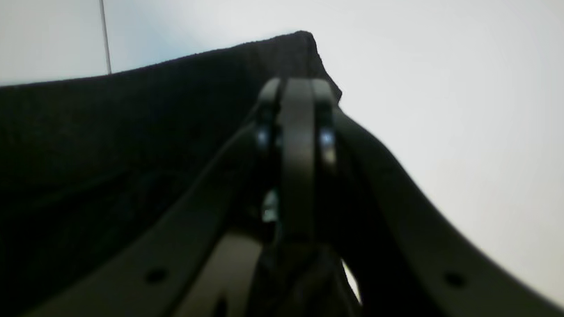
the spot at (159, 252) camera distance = 65 millimeters.
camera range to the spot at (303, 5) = 218 millimeters.
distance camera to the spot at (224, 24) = 217 millimeters.
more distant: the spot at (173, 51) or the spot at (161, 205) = The spot at (173, 51).
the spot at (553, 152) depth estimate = 209 millimeters.
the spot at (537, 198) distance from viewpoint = 207 millimeters.
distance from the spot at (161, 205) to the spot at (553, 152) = 216 millimeters.
